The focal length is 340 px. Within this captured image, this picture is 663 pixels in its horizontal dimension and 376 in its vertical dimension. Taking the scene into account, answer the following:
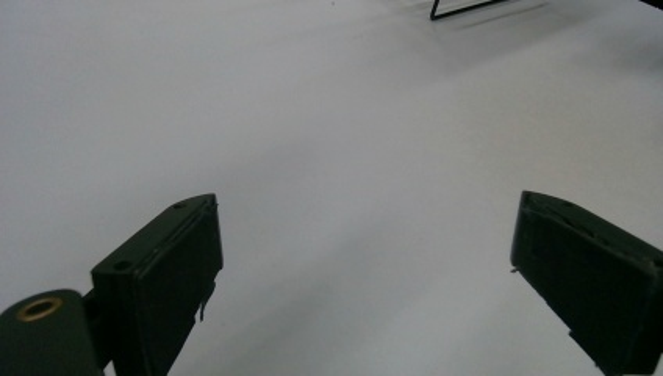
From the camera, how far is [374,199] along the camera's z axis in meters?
0.19

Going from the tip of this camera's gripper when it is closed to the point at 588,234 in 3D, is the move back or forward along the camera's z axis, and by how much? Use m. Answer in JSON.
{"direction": "back", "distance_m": 0.042}

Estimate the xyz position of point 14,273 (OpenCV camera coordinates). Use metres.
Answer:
(-0.137, 0.037, 0.145)

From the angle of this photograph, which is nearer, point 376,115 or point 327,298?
point 327,298

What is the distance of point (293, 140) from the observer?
0.21 meters

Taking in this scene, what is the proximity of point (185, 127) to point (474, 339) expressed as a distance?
19.7 centimetres

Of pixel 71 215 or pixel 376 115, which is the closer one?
pixel 71 215

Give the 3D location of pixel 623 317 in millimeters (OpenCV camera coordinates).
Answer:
(56, 25, 64)

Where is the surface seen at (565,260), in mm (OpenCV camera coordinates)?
(53, 16, 76)

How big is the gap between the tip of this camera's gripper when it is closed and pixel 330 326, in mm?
64

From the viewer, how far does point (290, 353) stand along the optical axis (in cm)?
14.0

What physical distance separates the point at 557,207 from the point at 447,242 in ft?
0.34

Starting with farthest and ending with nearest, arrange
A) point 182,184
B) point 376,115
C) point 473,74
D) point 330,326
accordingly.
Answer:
1. point 473,74
2. point 376,115
3. point 182,184
4. point 330,326

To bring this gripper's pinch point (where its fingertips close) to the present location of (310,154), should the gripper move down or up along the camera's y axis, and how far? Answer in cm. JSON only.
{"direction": "up", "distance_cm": 2.8}

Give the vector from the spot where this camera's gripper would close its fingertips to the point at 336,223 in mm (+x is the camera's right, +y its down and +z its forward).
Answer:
(-7, 11, 68)

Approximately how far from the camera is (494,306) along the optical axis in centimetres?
16.3

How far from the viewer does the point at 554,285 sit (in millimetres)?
80

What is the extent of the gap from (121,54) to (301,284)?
220 mm

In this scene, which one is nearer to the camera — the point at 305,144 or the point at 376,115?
the point at 305,144

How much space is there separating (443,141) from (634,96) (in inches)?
8.22

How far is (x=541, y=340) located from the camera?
15.5cm

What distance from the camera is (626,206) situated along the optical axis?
21.5cm

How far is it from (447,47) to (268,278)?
268 mm

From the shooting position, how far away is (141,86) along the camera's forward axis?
8.99 inches

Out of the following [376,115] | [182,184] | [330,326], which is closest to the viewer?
[330,326]

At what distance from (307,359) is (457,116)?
195 millimetres

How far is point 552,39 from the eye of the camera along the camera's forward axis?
13.73 inches
